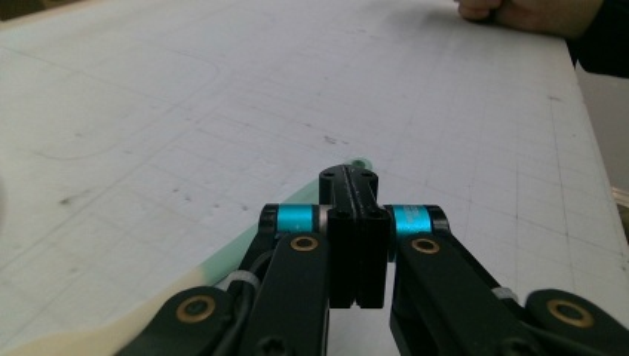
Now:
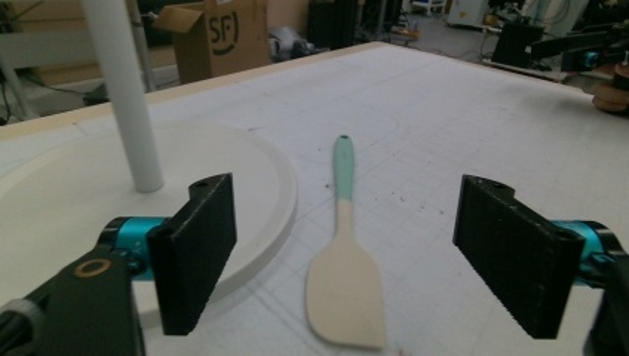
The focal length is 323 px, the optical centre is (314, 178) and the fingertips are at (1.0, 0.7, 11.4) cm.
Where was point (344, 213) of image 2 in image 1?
[77, 250]
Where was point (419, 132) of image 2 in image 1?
[244, 81]
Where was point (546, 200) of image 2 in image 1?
[395, 154]
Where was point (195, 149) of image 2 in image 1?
out of view
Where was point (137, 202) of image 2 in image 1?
out of view
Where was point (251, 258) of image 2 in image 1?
out of view
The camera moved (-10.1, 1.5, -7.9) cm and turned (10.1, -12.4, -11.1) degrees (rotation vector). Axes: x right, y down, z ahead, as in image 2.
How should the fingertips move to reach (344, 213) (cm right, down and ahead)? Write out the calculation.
Same point in image 1: (77, 250)
Lens distortion: small
Corrected for the turn = (77, 250) rotated by (-10.1, 12.4, 11.1) degrees = (151, 262)
Disparity in x = 151 - 344 = -193 px
Pixels from centre = 151 - 314 = -163 px
Depth = (focal length * move right - pixels from centre * move ahead) / disparity = (323 * (-10.1) - (-163) * (-7.9)) / (-193) = (-3262.3 - 1287.7) / (-193) = -4550 / (-193) = 23.6 cm
Right of the camera = (x - centre x) * depth / focal length = (344 - 314) * 23.6 / 323 = 2.2 cm
Down from the camera = (y - centre y) * depth / focal length = (213 - 178) * 23.6 / 323 = 2.6 cm
Offset = (right, down, depth) - fingertips = (2.2, 2.6, 23.6) - (1.0, 0.7, 11.4) = (1.2, 1.9, 12.2) cm
Would the fingertips close on that exact spot? no
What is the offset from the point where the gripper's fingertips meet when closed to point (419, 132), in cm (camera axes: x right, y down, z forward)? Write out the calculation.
Same point in image 1: (244, 81)
Lens distortion: small
Corrected for the turn = (244, 81) rotated by (-10.1, 12.4, 11.1) degrees = (329, 137)
Disparity in x = 329 - 419 = -90 px
Pixels from centre = 329 - 314 = 15 px
Depth = (focal length * move right - pixels from centre * move ahead) / disparity = (323 * (-10.1) - 15 * (-7.9)) / (-90) = (-3262.3 - (-118.5)) / (-90) = -3143.8 / (-90) = 34.9 cm
Right of the camera = (x - centre x) * depth / focal length = (419 - 314) * 34.9 / 323 = 11.3 cm
Down from the camera = (y - centre y) * depth / focal length = (132 - 178) * 34.9 / 323 = -5.0 cm
Offset = (right, down, depth) - fingertips = (11.3, -5.0, 34.9) - (1.0, 0.7, 11.4) = (10.3, -5.7, 23.5) cm
Would the fingertips close on that exact spot? no
